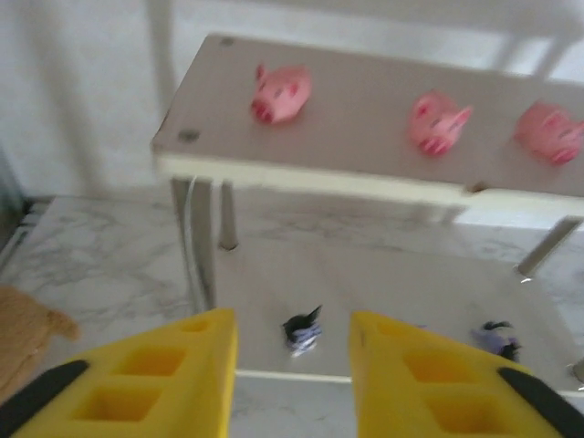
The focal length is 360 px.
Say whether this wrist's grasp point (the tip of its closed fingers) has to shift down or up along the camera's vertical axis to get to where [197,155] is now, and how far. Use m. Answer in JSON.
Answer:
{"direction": "up", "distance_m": 0.064}

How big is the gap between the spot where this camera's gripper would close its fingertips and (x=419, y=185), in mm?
142

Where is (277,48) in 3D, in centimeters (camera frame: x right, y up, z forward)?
(-1.2, 15.5, 32.7)

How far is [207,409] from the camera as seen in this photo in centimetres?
7.1

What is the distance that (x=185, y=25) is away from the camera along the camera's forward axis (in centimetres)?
43.9

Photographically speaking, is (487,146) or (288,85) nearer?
(288,85)

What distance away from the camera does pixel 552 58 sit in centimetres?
48.3

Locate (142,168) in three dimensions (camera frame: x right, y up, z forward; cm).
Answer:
(-24.8, 8.2, 59.6)

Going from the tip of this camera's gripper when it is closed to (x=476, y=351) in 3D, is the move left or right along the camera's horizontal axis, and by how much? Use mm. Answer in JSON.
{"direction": "right", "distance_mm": 35}

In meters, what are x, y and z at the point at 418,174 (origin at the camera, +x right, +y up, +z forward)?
(0.075, 0.025, 0.209)

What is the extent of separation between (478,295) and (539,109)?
339 millimetres

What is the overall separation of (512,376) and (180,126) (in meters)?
0.20

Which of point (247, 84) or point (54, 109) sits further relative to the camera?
point (54, 109)

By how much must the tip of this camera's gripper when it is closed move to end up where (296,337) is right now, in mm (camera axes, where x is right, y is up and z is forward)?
(5, -99, 287)

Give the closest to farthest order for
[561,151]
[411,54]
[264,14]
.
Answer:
[561,151] < [264,14] < [411,54]

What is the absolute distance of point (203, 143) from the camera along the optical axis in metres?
0.20

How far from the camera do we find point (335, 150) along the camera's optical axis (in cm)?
21.7

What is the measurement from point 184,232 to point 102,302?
1.098 feet

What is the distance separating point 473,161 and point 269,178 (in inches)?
5.16

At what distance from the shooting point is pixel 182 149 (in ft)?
0.65

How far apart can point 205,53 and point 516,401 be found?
1.034ft

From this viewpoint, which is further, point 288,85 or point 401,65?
point 401,65

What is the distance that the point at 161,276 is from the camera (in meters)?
0.54

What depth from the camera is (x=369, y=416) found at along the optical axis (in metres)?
0.08

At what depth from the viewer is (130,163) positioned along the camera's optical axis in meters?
0.59

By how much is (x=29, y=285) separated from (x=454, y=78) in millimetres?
598

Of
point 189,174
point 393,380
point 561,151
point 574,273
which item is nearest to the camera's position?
point 393,380
